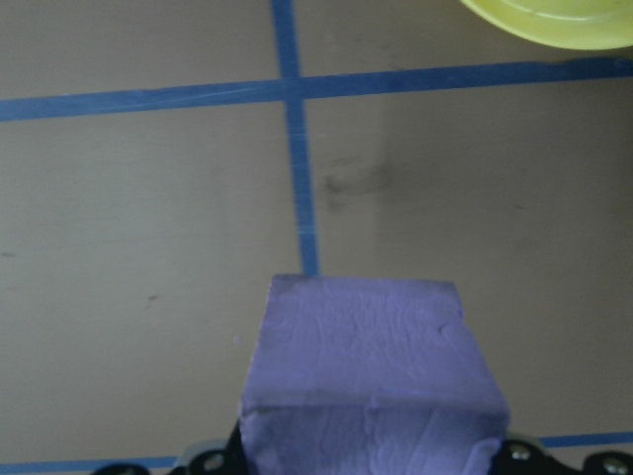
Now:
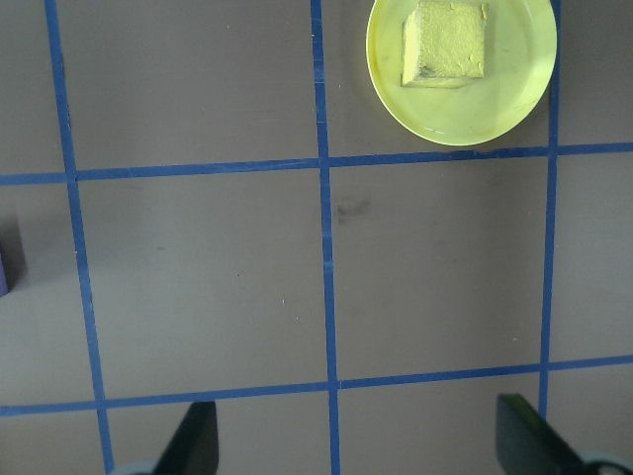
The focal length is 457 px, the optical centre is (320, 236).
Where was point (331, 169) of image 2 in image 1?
[309, 103]
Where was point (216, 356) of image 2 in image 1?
[133, 415]
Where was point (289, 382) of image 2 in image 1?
hidden
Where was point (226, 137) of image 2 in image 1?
[87, 39]
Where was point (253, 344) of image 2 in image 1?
[191, 400]
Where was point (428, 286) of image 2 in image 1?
[492, 316]
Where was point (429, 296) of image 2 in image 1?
[492, 331]
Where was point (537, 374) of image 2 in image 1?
out of view
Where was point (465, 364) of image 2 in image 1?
[542, 429]
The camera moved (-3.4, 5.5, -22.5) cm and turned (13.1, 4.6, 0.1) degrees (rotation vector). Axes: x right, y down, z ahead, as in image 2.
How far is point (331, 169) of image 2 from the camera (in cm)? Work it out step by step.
In image 1: (309, 103)
Lens distortion: small
Corrected for the turn = (309, 103) rotated by (-13.1, -4.6, -0.1) degrees = (273, 211)
Parallax in x = 273 - 331 = -58 px
Pixels from centre = 273 - 320 = -47 px
Depth = (focal length * move right - pixels from centre * move ahead) / parallax = (457 * (-3.4) - (-47) * (-22.5)) / (-58) = (-1553.8 - 1057.5) / (-58) = -2611.3 / (-58) = 45.0 cm
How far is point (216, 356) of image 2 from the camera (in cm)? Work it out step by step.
In image 1: (133, 415)
Lens distortion: small
Corrected for the turn = (133, 415) rotated by (-13.1, -4.6, -0.1) degrees = (60, 561)
Parallax in y = 561 - 356 = 205 px
Pixels from centre = 561 - 236 = 325 px
Depth = (focal length * move down - pixels from centre * move ahead) / parallax = (457 * 5.5 - 325 * (-22.5)) / 205 = (2513.5 - (-7312.5)) / 205 = 9826 / 205 = 47.9 cm
